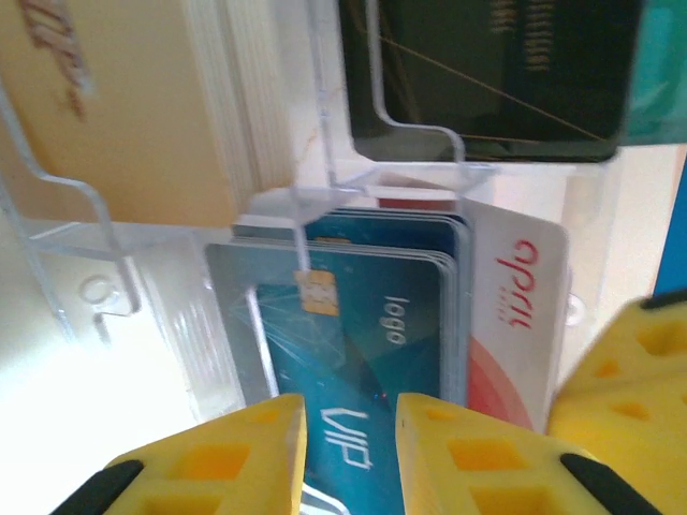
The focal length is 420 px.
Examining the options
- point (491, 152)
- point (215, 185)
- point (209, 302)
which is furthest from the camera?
point (209, 302)

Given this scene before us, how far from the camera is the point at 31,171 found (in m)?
0.08

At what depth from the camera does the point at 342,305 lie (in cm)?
9.4

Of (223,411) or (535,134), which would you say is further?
(223,411)

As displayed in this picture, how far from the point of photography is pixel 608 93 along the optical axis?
76 millimetres

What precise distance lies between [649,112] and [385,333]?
0.07 metres

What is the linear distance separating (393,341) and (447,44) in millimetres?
63

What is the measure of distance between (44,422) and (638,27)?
5.79 inches

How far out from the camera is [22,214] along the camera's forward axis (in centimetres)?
8.7

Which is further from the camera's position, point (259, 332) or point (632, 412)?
point (259, 332)

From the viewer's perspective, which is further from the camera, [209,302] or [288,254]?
[209,302]

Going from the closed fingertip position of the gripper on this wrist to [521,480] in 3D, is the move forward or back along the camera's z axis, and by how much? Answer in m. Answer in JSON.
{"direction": "back", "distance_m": 0.036}

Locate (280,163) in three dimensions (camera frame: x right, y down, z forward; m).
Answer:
(-0.011, -0.016, 0.074)

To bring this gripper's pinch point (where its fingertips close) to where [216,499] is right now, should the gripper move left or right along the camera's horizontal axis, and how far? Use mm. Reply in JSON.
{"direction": "left", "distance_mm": 19}

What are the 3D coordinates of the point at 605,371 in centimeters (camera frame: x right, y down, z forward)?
(5.8, 2.6, 9.3)

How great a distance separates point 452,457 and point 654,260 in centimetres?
64.1

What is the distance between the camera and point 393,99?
9.3 centimetres

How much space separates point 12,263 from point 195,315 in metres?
0.05

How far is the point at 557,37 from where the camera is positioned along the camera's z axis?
7.5 cm

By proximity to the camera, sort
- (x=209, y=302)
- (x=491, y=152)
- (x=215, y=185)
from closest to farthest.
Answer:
(x=215, y=185)
(x=491, y=152)
(x=209, y=302)

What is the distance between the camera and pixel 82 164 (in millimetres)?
76

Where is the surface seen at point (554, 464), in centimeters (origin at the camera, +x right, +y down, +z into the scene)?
(3.1, 3.0, 6.1)

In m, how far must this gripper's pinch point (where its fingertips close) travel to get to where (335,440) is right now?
0.03

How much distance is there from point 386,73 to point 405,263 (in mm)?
42

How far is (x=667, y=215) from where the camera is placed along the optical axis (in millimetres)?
544

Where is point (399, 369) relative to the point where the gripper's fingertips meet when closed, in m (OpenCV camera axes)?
(0.011, -0.009, 0.003)

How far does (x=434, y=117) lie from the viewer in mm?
91
